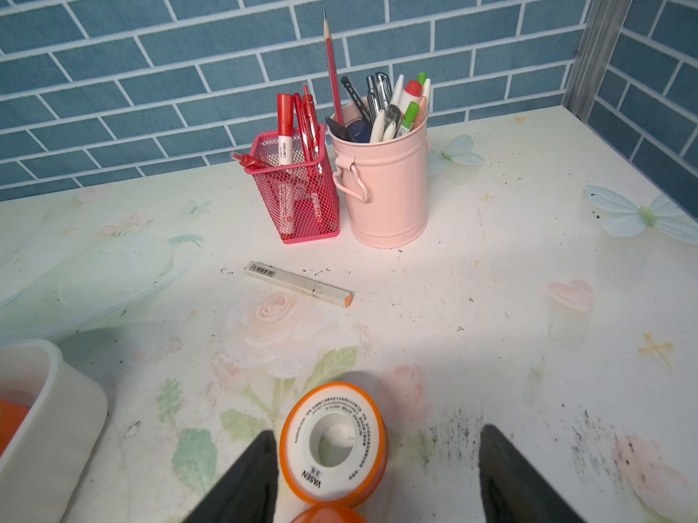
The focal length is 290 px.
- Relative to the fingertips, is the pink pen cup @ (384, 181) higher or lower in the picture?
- Higher
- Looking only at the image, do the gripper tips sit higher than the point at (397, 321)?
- No
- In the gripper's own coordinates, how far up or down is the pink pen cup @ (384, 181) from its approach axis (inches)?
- Up by 1.4in
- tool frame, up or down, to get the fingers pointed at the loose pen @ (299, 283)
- Down
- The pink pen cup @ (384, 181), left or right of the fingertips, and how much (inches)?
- Right by 0.5in
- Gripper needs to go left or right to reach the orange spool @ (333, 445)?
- Left
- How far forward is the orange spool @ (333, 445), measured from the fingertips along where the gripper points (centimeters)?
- 8.0cm
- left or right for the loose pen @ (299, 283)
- Left
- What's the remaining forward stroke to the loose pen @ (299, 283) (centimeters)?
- 21.2cm
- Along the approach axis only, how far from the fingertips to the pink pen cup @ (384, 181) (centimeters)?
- 21.7cm
